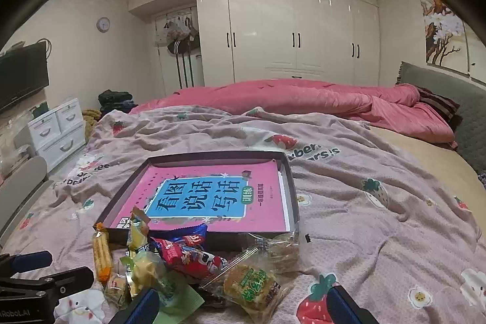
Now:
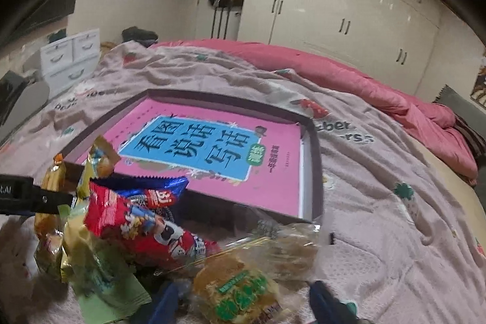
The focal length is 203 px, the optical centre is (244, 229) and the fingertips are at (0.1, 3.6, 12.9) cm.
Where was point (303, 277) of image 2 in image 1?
[295, 268]
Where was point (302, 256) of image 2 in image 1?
[287, 254]
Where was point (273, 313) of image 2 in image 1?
[276, 290]
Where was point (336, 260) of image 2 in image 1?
[320, 253]
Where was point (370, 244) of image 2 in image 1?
[344, 235]
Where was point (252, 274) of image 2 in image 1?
[256, 270]
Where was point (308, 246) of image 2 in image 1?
[290, 247]
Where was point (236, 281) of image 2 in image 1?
[248, 276]
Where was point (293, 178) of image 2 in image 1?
[278, 205]
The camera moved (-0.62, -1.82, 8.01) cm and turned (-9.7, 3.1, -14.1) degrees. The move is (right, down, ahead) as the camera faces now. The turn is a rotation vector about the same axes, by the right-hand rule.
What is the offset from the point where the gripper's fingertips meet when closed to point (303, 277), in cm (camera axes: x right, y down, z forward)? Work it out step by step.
In image 1: (295, 268)
Lens distortion: small
With the camera's turn undone = (295, 268) rotated by (9.7, -3.1, 14.1) degrees = (276, 243)
Disparity in y = 243 - 277 = -34 px
Pixels from centre = 243 - 229 = 14 px
Depth = (focal length · move down - pixels from centre · move ahead) / disparity = (203 · (-1.82) - 14 · 8.01) / (-34) = (-369.46 - 112.14) / (-34) = -481.6 / (-34) = 14.2 cm
Right of the camera ≈ 4.4 cm
Down from the camera ≈ 3.5 cm
Offset = (right, down, depth) - fingertips = (4.4, 3.5, 14.2) - (0.1, 3.6, 12.9) = (4.3, -0.1, 1.3) cm
Between the fingers? maybe
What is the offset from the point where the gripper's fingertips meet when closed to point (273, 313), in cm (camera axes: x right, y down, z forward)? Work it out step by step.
In image 1: (276, 290)
Lens distortion: small
With the camera's turn undone = (276, 290) rotated by (9.7, -3.1, 14.1) degrees = (253, 258)
Disparity in y = 258 - 313 = -55 px
Pixels from centre = 258 - 229 = 29 px
Depth = (focal length · move down - pixels from centre · move ahead) / disparity = (203 · (-1.82) - 29 · 8.01) / (-55) = (-369.46 - 232.29) / (-55) = -601.75 / (-55) = 10.9 cm
Right of the camera ≈ 1.7 cm
Down from the camera ≈ 4.9 cm
Offset = (right, down, depth) - fingertips = (1.7, 4.9, 10.9) - (0.1, 3.6, 12.9) = (1.6, 1.3, -2.0) cm
Between the fingers? yes
